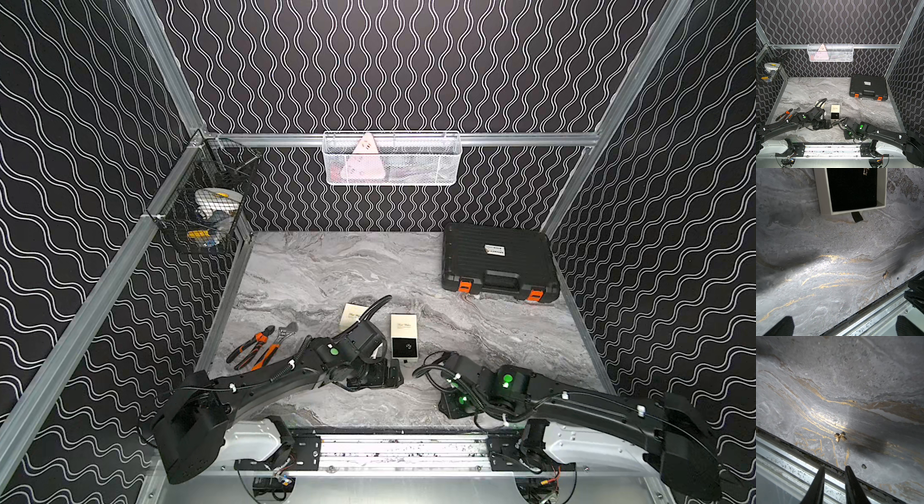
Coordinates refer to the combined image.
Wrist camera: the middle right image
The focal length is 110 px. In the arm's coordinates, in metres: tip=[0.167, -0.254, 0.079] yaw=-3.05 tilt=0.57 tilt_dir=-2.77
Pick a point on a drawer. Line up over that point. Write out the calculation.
Drawer: at (825, 193)
Spot straight below the gripper: (818, 285)
Offset right in the image ~ 0.005 m
Offset up in the image ~ 0.102 m
Image right, in the arm's axes = (cos(yaw), sin(yaw)) = (cos(-3.05), sin(-3.05)) = (-0.996, -0.091)
Image up, in the arm's axes = (-sin(yaw), cos(yaw)) = (0.091, -0.996)
Move = offset right * image right + offset up * image up = 0.005 * (-0.996, -0.091) + 0.102 * (0.091, -0.996) = (0.004, -0.102) m
Goal = tip + move = (0.167, -0.254) + (0.004, -0.102) = (0.171, -0.356) m
Length of the move = sqrt(0.004**2 + (-0.102)**2) = 0.102 m
Lined up before the move (within 0.02 m)? 0.102 >= 0.02, so no
